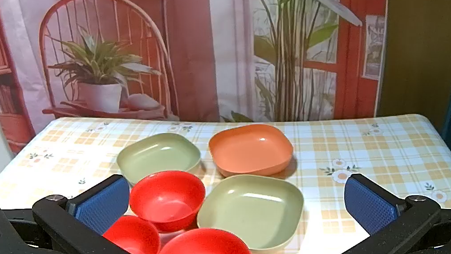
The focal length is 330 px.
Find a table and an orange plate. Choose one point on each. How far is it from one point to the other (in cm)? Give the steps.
Table: pixel (385, 157), depth ≈ 58.4 cm
Orange plate: pixel (251, 148), depth ≈ 64.0 cm
Offset across the image ≈ 25.5 cm
Depth offset = 64.0 − 58.4 = 5.6 cm
Distance = √(offset across the image² + depth offset²) = √(25.5² + 5.6²) = 26.1 cm
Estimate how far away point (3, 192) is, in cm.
53.0
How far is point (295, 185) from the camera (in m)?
0.544
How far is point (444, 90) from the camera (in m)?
0.771
